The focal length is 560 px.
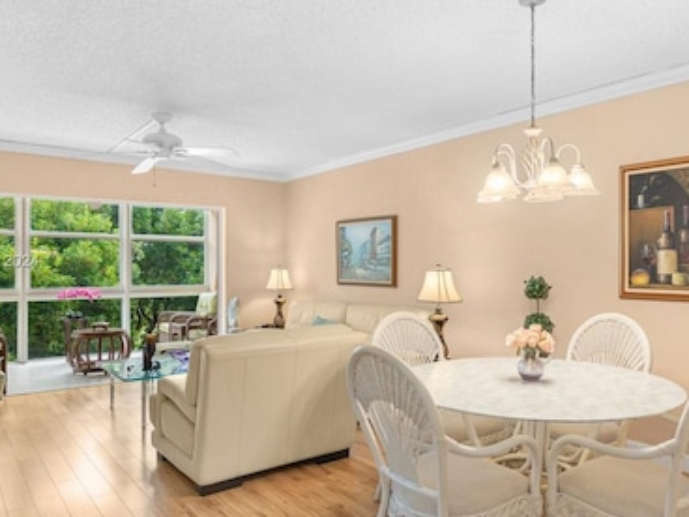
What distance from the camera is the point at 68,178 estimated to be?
20.2 ft

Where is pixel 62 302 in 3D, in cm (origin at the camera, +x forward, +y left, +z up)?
(762, 358, -57)

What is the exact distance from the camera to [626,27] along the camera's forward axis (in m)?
2.79

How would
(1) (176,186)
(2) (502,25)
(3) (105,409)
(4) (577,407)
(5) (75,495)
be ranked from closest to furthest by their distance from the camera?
1. (4) (577,407)
2. (2) (502,25)
3. (5) (75,495)
4. (3) (105,409)
5. (1) (176,186)

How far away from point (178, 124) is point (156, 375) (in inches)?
84.3

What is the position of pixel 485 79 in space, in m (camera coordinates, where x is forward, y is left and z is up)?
(3.65, -0.94, 1.18)

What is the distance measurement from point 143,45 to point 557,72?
2467mm

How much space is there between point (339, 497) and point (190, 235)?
18.5 ft

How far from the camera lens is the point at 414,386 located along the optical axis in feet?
6.17

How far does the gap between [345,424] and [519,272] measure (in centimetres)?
178

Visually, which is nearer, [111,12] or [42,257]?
[111,12]

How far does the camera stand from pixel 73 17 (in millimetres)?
2923

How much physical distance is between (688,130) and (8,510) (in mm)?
4427

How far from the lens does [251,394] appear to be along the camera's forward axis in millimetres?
3333

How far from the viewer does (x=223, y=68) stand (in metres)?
3.61

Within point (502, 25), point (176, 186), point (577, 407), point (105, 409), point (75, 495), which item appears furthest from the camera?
point (176, 186)

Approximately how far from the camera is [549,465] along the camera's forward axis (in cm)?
201

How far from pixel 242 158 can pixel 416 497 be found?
5.01 meters

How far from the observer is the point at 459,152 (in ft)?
16.0

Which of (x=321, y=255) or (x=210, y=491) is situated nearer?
(x=210, y=491)

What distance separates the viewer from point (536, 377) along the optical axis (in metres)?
2.50

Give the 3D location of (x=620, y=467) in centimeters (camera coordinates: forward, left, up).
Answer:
(213, -110, -83)

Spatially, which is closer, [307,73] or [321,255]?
[307,73]
